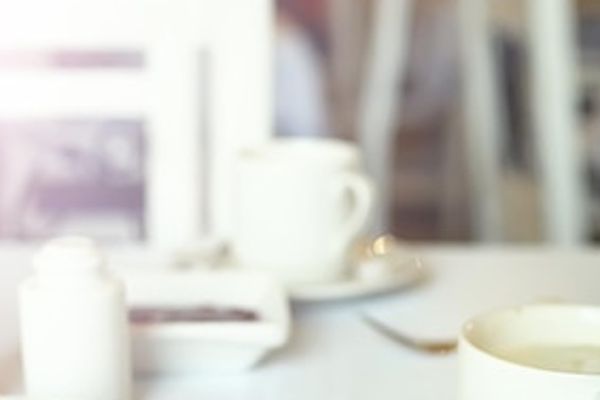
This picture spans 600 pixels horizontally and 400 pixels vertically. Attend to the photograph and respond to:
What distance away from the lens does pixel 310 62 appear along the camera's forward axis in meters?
2.54

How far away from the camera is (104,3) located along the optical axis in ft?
3.24

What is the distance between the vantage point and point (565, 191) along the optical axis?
1585 millimetres

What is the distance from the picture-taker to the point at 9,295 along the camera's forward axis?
2.43 feet

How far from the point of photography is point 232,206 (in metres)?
0.78

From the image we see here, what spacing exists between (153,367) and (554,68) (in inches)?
40.9

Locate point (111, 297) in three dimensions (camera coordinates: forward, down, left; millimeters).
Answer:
(553, 41, 79)

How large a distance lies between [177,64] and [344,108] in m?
2.15

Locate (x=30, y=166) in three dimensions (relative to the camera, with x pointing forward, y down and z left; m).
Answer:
(1.78, -0.05, 0.36)

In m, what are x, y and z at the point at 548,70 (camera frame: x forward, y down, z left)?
(1.56, -0.15, -0.29)

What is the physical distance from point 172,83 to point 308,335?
0.38 meters

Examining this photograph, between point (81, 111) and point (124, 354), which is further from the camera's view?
point (81, 111)

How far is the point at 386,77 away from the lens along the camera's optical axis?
2.39 metres

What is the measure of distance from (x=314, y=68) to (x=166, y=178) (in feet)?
5.22

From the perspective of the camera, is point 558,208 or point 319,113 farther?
point 319,113

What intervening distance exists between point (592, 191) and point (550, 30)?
835 millimetres

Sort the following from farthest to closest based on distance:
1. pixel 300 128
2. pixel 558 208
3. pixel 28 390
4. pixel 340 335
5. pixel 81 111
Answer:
pixel 300 128, pixel 558 208, pixel 81 111, pixel 340 335, pixel 28 390

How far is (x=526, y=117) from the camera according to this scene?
1868mm

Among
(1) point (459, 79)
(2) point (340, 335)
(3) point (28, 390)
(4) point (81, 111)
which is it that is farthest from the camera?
(1) point (459, 79)

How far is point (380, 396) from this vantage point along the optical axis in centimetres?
59

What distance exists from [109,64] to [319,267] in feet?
4.58

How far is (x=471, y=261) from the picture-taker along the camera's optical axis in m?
0.84
